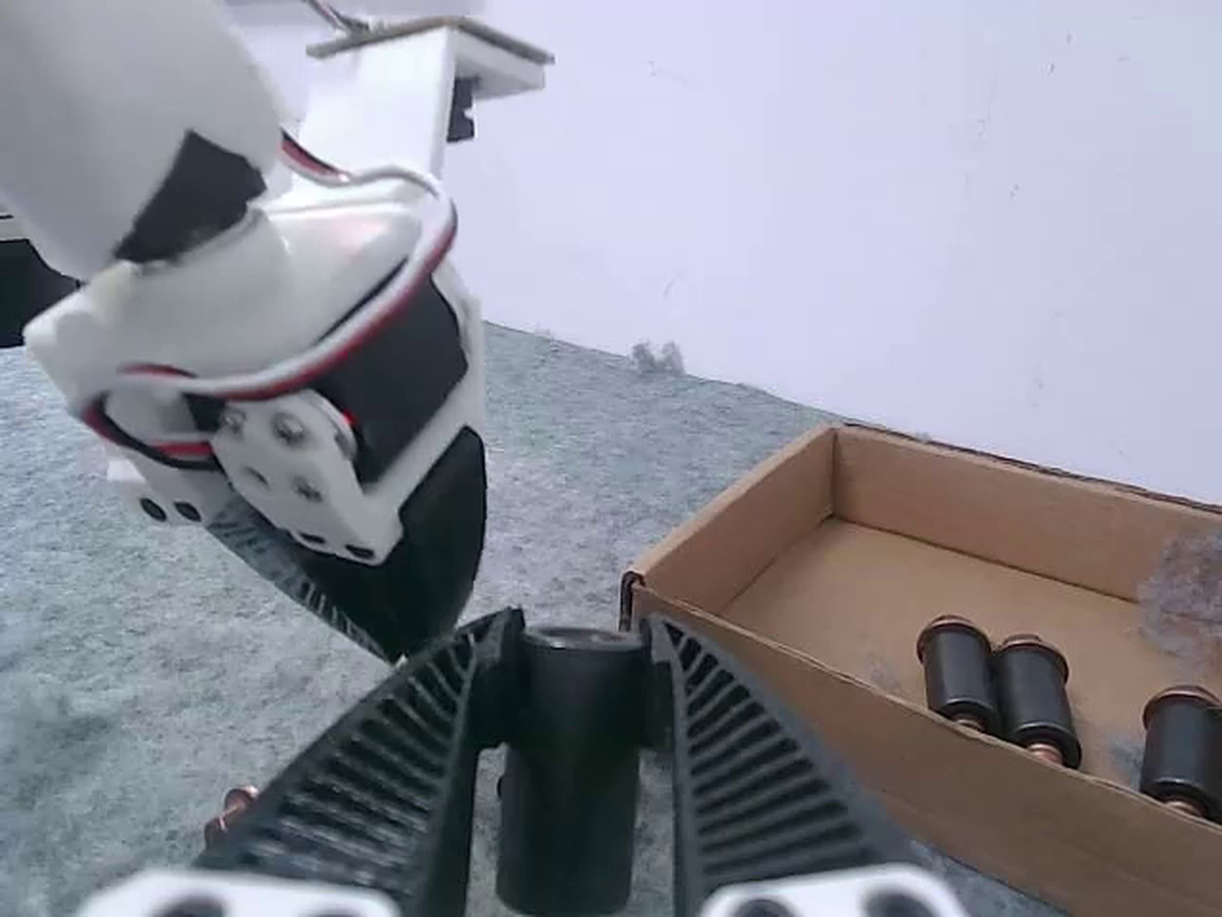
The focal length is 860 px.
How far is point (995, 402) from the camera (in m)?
0.448
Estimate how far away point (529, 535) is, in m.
0.353
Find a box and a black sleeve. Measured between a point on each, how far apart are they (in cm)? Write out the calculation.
Box: at (764, 543), depth: about 31.9 cm
Black sleeve: at (568, 765), depth: about 12.1 cm
Offset in the image plane: about 6.6 cm
Depth offset = 31.9 - 12.1 = 19.8 cm
Distance = sqrt(offset in the image plane^2 + depth offset^2) = sqrt(6.6^2 + 19.8^2) = 20.9 cm
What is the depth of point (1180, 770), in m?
0.208
